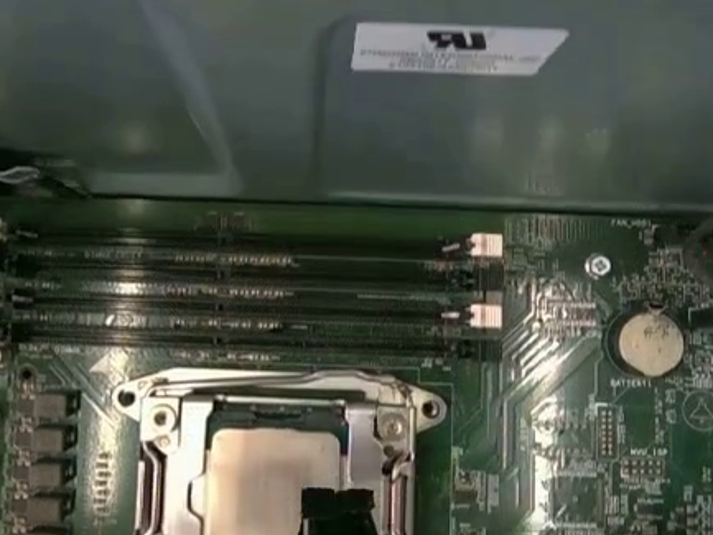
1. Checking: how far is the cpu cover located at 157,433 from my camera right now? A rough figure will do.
The camera is 19 centimeters from the cpu cover located at 157,433.
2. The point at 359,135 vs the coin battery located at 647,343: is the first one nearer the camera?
Yes.
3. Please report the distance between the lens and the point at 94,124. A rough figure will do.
Estimated at 14 centimeters.
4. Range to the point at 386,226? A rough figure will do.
Looks like 21 centimeters.
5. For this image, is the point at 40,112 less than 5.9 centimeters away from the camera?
No.
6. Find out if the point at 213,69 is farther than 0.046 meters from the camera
Yes.
